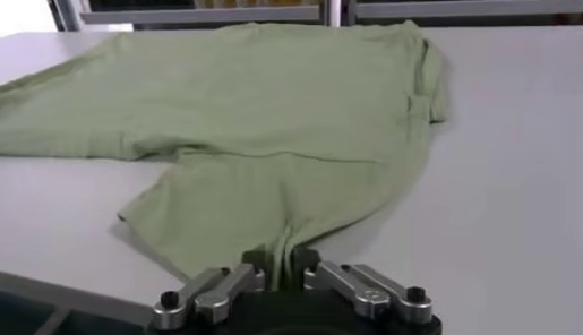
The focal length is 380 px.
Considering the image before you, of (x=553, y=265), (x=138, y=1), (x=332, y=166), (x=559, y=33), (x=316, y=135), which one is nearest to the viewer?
(x=553, y=265)

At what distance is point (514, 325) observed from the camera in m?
0.198

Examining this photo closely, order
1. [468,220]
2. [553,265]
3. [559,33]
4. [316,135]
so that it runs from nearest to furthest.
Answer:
1. [553,265]
2. [468,220]
3. [316,135]
4. [559,33]

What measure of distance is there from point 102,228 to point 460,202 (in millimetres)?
267

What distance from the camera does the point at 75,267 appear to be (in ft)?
0.797

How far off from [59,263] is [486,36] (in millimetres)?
605

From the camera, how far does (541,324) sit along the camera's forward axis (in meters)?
0.198

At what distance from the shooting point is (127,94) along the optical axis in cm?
47.1

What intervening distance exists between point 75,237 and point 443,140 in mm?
317

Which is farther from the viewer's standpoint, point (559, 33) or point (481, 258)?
point (559, 33)

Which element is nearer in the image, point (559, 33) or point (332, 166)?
point (332, 166)

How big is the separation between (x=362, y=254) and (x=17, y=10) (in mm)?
2756

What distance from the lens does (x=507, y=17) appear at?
1.218m

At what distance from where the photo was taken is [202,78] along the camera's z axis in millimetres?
499

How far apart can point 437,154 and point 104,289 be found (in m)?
0.278

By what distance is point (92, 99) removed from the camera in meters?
0.465

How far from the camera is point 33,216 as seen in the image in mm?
288

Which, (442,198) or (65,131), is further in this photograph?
(65,131)

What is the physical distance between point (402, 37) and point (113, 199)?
0.457 m

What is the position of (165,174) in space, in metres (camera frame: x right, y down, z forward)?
(-0.103, 0.006, 0.301)

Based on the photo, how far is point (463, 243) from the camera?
0.246 metres

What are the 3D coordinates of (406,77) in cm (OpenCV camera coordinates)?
(13.5, -10.5, 45.0)

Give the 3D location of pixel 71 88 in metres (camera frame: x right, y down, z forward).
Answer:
(-0.304, -0.109, 0.504)
